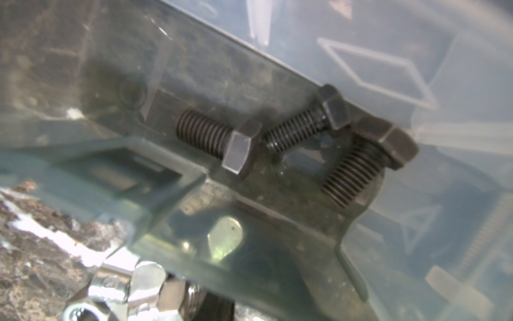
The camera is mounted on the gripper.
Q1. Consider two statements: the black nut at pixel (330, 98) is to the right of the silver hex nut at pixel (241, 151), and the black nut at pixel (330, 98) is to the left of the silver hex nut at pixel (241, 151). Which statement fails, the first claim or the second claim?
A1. The second claim.

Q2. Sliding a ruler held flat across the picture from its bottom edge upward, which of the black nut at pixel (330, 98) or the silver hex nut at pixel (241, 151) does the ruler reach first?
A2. The silver hex nut.

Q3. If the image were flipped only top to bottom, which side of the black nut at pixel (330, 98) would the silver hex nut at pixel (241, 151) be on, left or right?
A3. Left.

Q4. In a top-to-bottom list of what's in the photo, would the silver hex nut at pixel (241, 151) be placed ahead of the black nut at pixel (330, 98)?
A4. No.

